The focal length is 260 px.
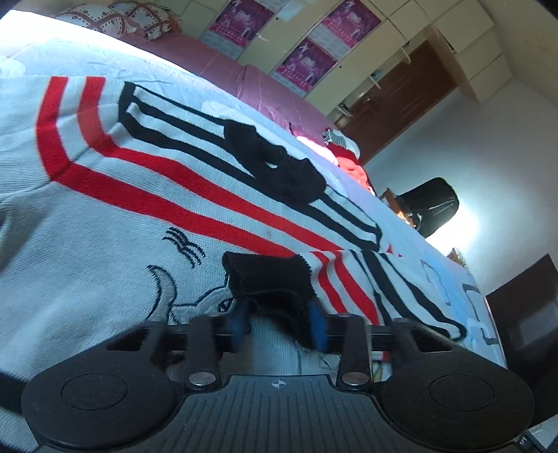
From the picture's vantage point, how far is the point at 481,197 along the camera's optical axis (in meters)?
2.163

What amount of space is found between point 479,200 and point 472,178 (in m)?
0.301

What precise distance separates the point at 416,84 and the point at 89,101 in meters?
3.706

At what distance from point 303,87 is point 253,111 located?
7.714 feet

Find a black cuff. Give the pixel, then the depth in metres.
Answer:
[268,278], 0.139 metres

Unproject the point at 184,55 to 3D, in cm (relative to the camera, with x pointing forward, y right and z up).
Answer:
(104.7, -51.3, 99.9)

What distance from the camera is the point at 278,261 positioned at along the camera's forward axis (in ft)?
0.495

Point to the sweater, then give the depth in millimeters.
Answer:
[146, 216], 140 millimeters

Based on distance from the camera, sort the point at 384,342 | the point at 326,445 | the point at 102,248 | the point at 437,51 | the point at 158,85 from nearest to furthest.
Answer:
the point at 326,445 < the point at 384,342 < the point at 102,248 < the point at 158,85 < the point at 437,51

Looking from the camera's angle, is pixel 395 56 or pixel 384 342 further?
pixel 395 56

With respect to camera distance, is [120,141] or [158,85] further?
[158,85]

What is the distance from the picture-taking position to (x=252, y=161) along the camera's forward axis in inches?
9.82

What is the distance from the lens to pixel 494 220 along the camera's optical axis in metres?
1.995

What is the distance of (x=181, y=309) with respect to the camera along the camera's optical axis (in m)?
0.126

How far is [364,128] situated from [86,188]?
3.649 m

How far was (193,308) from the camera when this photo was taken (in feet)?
0.427

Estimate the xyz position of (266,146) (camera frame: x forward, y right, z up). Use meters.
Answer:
(0.284, -0.017, 0.110)

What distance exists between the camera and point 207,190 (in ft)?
0.615

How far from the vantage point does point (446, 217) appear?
239.8 cm
